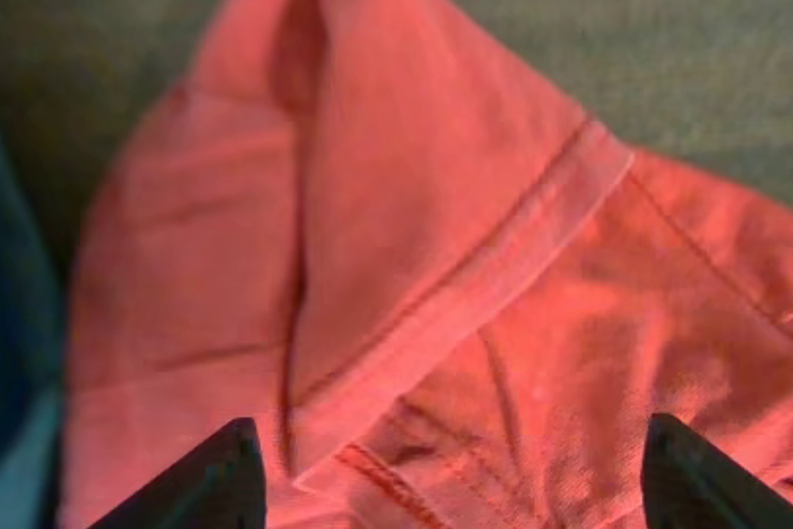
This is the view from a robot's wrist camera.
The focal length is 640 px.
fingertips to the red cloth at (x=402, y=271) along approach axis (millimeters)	54
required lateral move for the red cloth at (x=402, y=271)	left
